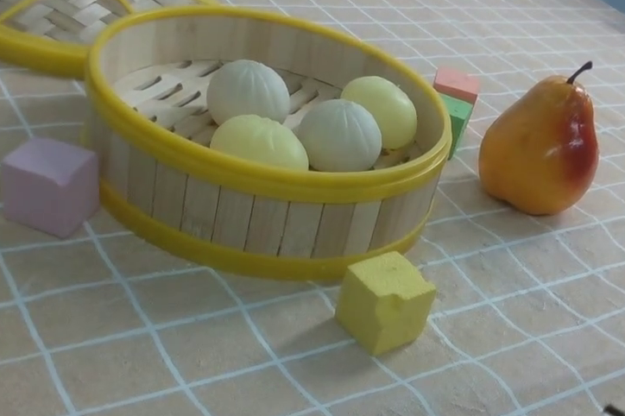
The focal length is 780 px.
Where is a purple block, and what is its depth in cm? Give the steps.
Position in the image: (50, 170)
Edge pixels: (1, 169), (98, 201)
Size in the image = sqrt((98 - 1)^2 + (201 - 169)^2) = 102 px
True size ≈ 5.1 cm
Distance = focal length * true size / size in the image = 780 * 5.1 / 102 = 39.0 cm
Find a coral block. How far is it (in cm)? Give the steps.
Position in the image: (453, 82)
Edge pixels: (435, 75), (477, 93)
Size in the image = sqrt((477 - 435)^2 + (93 - 75)^2) = 46 px
True size ≈ 3.7 cm
Distance = focal length * true size / size in the image = 780 * 3.7 / 46 = 62.7 cm
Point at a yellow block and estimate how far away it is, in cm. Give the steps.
Position in the image: (384, 304)
Edge pixels: (350, 334), (415, 269)
Size in the image = sqrt((415 - 350)^2 + (334 - 269)^2) = 92 px
True size ≈ 4.8 cm
Distance = focal length * true size / size in the image = 780 * 4.8 / 92 = 40.7 cm
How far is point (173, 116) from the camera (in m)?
0.489
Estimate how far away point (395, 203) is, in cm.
43.9
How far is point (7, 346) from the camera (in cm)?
34.2
